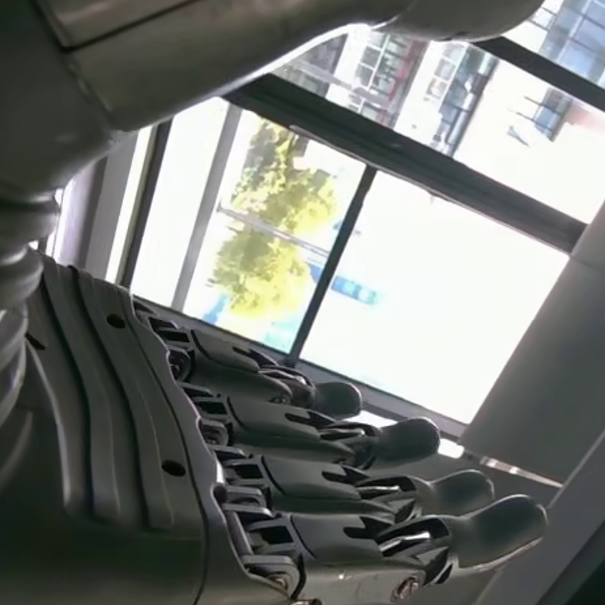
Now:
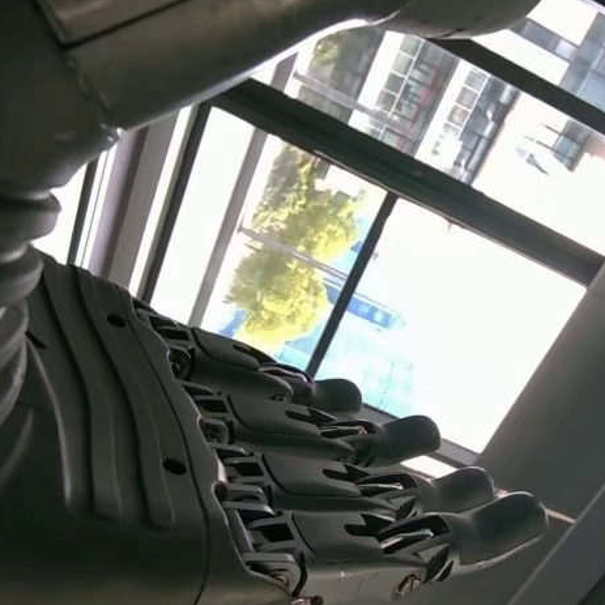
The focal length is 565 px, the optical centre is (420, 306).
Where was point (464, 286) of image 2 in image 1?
[447, 260]
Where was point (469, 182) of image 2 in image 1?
[450, 154]
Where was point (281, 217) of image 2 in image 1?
[261, 197]
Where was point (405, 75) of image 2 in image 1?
[381, 48]
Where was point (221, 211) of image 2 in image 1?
[198, 192]
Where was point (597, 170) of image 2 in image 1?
[577, 138]
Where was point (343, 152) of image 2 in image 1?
[320, 126]
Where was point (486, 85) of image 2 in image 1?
[464, 56]
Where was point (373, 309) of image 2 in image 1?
[357, 286]
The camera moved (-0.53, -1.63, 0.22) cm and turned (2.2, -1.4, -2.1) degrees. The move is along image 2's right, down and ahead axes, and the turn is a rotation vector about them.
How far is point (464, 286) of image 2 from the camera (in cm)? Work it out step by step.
Match in image 1: (447, 260)
Lens distortion: small
Without the rotation = (447, 260) rotated by (-2.2, 1.4, 2.1) degrees = (462, 283)
Disparity in y = 283 − 286 = -3 px, too small to triangulate
Depth by eye ≈ 244.3 cm
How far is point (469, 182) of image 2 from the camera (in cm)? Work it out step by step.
Match in image 1: (450, 154)
Lens distortion: small
Without the rotation = (450, 154) rotated by (-2.2, 1.4, 2.1) degrees = (469, 178)
Disparity in y = 178 − 182 = -4 px, too small to triangulate
Depth by eye ≈ 234.1 cm
